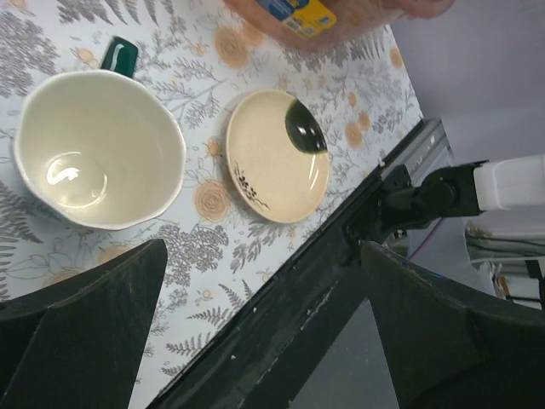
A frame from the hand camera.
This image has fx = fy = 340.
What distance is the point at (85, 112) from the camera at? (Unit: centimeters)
18 centimeters
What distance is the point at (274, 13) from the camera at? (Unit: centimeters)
34 centimeters
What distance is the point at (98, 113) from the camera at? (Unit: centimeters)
19 centimeters
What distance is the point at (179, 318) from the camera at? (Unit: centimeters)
30 centimeters
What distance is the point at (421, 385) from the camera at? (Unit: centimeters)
9 centimeters
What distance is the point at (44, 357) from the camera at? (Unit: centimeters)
7 centimeters
